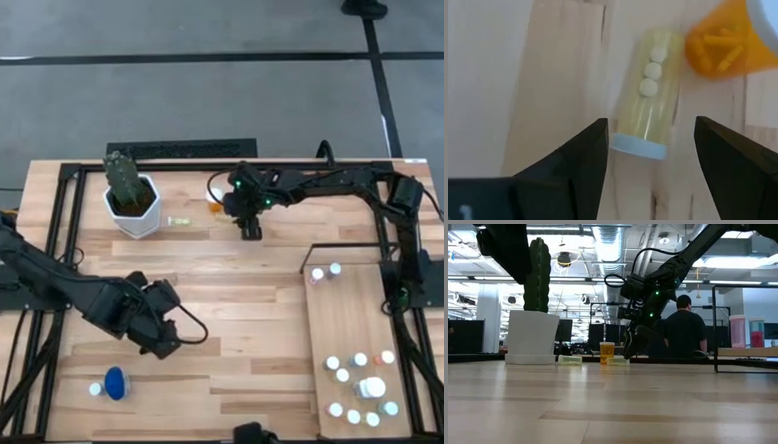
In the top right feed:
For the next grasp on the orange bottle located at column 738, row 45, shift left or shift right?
Right
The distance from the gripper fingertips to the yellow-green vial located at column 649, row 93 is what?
About 3.0 cm
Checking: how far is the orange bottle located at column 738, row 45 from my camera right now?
About 9.7 cm
